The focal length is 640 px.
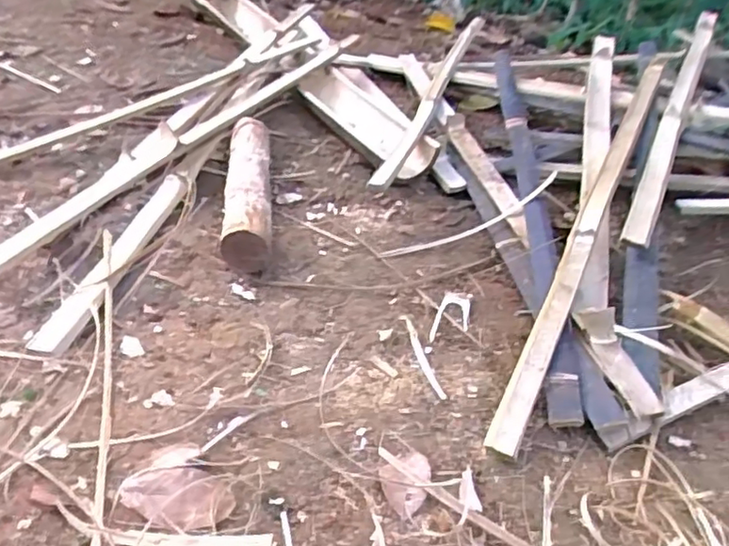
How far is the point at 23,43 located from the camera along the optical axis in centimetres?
129.8

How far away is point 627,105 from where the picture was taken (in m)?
1.009

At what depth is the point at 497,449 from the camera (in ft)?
1.900

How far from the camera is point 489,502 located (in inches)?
21.94

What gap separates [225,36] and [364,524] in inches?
46.03

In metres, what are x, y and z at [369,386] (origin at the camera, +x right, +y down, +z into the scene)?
(0.005, 0.115, 0.642)

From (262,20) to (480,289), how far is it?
0.904 meters

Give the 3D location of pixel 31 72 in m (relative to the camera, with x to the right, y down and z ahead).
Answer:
(-0.613, -0.368, 1.169)

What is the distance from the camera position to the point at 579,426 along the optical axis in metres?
0.620

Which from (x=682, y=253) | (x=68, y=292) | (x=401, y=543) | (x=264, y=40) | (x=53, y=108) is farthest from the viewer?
(x=264, y=40)

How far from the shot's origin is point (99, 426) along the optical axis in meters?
0.574

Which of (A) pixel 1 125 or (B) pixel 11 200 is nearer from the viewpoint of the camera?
(B) pixel 11 200

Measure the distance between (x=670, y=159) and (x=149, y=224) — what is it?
0.728 m

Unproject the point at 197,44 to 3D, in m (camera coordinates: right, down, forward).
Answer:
(-0.361, -0.493, 1.370)

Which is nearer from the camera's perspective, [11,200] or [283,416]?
[283,416]

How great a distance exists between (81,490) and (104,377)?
123mm

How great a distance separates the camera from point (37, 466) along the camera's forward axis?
530mm

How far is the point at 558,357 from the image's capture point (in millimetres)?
658

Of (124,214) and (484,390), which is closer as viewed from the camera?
(484,390)

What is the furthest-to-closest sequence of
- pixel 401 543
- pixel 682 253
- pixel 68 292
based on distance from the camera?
pixel 682 253
pixel 68 292
pixel 401 543

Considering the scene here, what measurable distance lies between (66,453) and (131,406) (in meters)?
0.069

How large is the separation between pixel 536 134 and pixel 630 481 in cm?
59.6

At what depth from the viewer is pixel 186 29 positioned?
1450 mm
